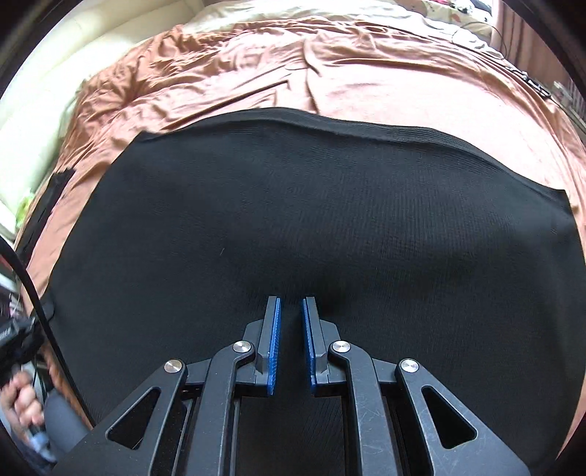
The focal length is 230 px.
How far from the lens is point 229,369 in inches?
2.54

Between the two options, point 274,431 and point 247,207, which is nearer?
point 274,431

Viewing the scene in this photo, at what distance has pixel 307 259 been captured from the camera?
4.90 inches

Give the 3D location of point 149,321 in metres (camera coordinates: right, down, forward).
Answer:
(-0.099, 0.054, 0.131)

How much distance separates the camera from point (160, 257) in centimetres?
14.9

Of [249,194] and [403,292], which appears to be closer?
[403,292]

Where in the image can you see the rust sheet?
(293, 66)

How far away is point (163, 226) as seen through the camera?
0.159 meters

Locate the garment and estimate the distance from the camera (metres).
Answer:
(293, 205), 0.136 metres

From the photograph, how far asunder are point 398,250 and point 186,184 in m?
0.159

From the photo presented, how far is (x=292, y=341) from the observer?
0.109 meters

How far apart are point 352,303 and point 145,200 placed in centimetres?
18.9

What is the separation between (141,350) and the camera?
0.125 metres

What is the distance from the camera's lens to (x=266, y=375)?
0.218 ft

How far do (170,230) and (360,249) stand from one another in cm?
13.4

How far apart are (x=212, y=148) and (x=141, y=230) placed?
92 millimetres

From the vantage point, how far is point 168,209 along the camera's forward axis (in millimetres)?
163

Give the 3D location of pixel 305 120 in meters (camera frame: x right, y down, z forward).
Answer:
(0.011, -0.097, 0.163)
